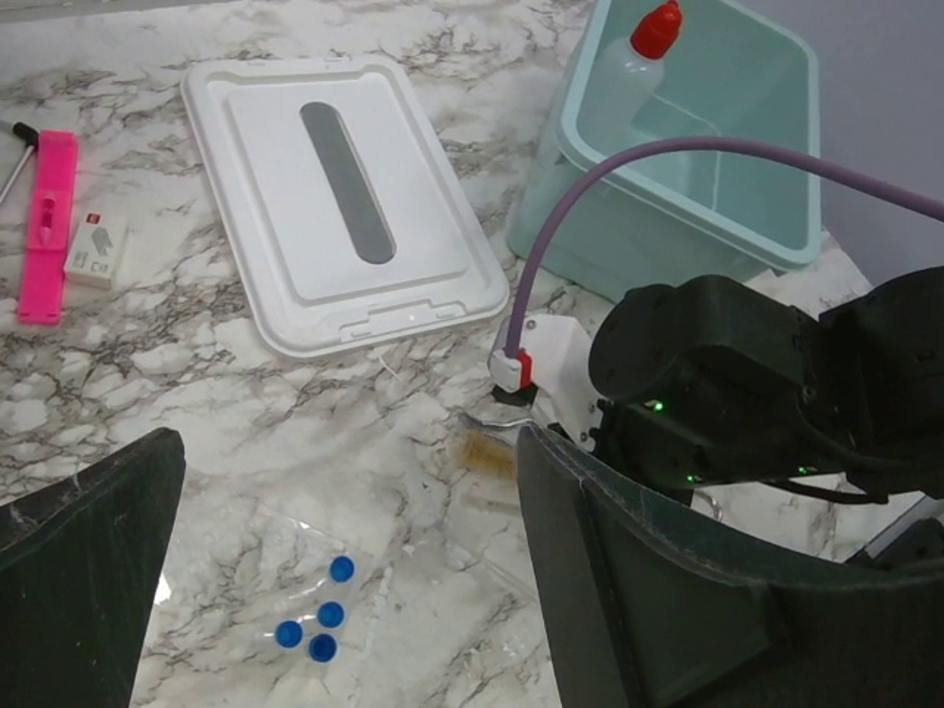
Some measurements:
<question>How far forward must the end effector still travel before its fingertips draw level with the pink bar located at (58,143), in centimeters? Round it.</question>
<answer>Something like 35 cm.</answer>
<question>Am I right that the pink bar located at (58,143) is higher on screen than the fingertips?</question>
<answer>Yes.</answer>
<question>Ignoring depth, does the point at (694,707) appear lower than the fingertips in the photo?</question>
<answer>Yes.</answer>
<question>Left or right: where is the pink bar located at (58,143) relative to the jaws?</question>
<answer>My answer: left.</answer>
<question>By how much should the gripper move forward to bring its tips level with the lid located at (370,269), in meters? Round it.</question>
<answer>0.30 m.</answer>
